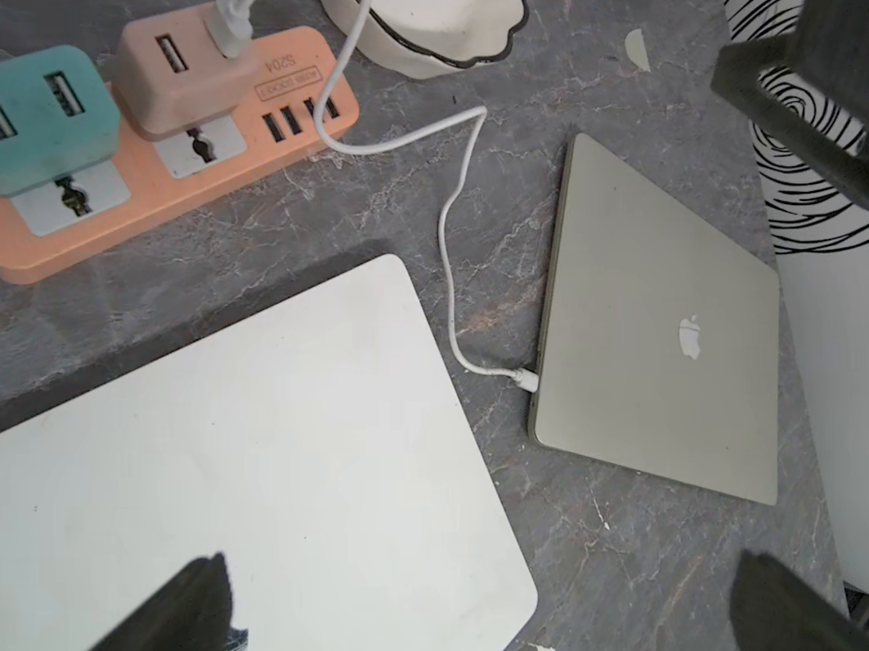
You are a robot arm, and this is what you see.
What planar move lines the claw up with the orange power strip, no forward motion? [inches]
left by 3.7, up by 1.2
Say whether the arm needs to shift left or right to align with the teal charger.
left
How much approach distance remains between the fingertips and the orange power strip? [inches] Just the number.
7.5
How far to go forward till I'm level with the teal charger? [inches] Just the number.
3.8
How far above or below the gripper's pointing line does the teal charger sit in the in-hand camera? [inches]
up by 2.2
